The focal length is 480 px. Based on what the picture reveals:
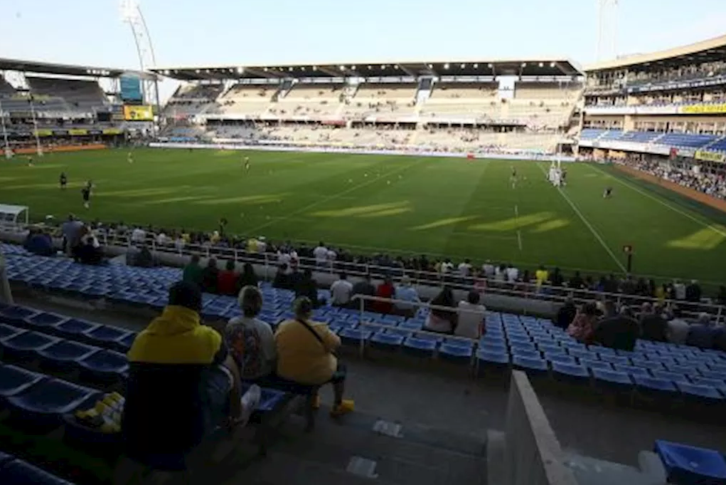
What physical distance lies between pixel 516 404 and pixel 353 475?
4.70ft

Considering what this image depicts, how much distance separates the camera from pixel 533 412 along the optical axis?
11.1ft

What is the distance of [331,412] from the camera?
4.93m

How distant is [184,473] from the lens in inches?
128

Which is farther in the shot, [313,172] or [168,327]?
[313,172]

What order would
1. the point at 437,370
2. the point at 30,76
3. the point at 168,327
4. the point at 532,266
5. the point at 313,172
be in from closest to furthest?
the point at 168,327 → the point at 437,370 → the point at 532,266 → the point at 313,172 → the point at 30,76

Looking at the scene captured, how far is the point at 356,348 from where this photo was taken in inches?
288

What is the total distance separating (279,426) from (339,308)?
5.30 m

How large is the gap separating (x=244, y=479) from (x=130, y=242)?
14.2 metres

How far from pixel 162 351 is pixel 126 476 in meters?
1.18

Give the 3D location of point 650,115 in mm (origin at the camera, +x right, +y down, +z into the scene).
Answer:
(32968, -14612, 53948)

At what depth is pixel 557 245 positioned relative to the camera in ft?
69.5

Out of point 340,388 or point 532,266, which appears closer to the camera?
point 340,388

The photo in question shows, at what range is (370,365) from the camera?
22.8 ft

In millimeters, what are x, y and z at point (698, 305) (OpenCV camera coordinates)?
(8845, 1657, 12595)

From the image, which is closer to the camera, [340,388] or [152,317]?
[340,388]

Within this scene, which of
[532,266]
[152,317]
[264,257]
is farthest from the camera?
[532,266]

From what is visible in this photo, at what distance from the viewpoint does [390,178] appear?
4117 cm

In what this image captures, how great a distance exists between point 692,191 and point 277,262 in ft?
112

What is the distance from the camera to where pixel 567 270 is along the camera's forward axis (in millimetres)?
17817

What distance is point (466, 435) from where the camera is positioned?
4.97 metres

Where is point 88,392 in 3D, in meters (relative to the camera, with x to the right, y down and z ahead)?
(-2.11, 1.15, 3.85)

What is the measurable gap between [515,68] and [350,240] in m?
63.2
